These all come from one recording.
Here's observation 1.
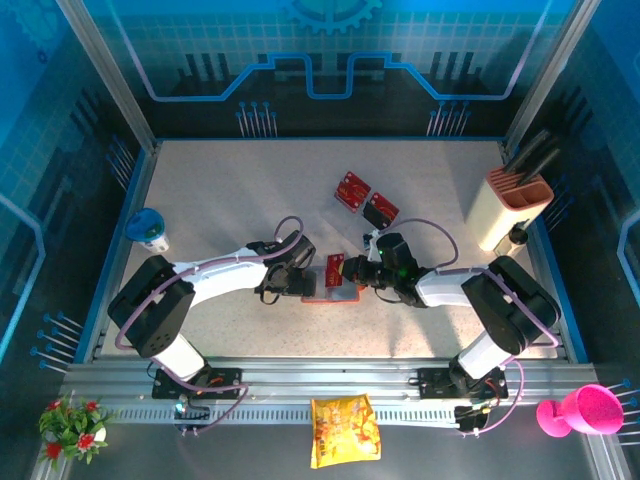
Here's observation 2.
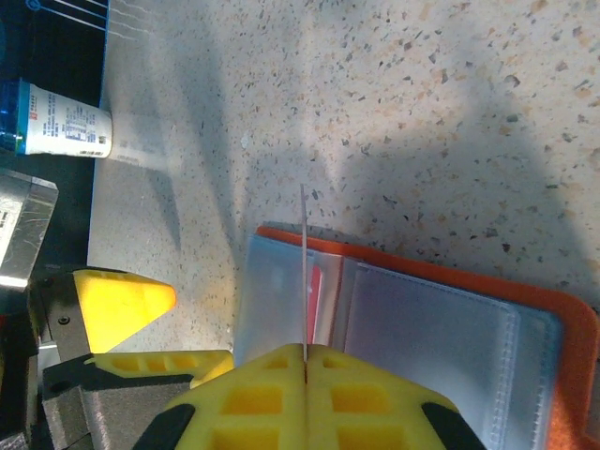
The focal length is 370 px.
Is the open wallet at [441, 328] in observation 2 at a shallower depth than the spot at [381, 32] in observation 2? yes
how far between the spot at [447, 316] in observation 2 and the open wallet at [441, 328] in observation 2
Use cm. Best guess: 0.4 cm.
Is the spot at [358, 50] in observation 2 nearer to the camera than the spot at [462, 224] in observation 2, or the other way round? The spot at [462, 224] in observation 2 is closest.
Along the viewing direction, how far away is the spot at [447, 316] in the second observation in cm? Somewhere near 10.0 cm.
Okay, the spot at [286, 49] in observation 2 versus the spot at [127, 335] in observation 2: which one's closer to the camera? The closer one is the spot at [286, 49] in observation 2.
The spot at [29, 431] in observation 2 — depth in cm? 13.0 cm or so.
